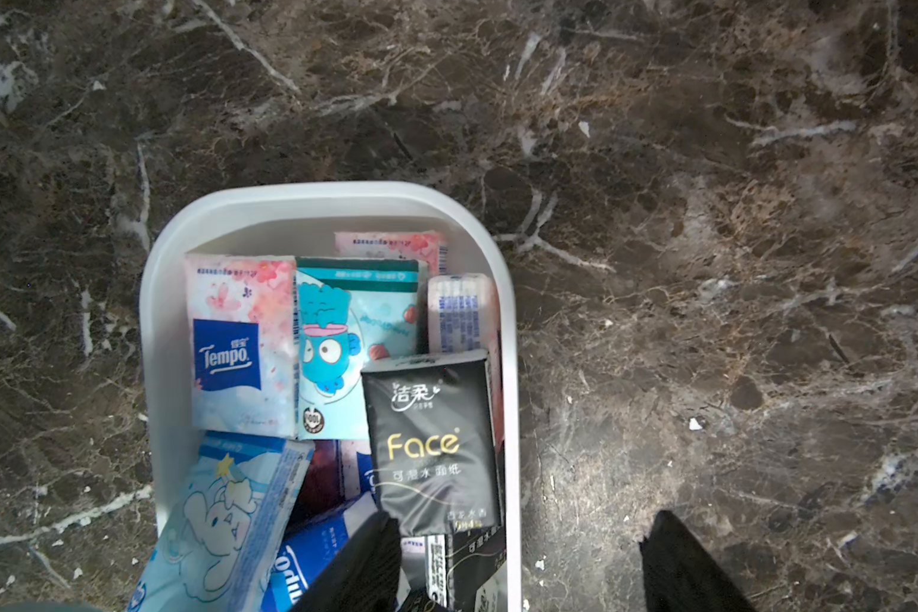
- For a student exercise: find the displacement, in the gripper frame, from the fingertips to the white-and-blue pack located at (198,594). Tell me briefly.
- Estimate: 12.5 cm left, 8.0 cm down and 2.8 cm forward.
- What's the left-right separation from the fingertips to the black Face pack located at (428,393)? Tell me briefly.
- Probably 3.3 cm left.
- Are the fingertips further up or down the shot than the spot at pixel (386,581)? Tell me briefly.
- In the shot, the fingertips appear further up.
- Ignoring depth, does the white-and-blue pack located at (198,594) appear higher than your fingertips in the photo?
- No.
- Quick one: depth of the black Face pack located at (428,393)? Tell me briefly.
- 14.9 cm, roughly.
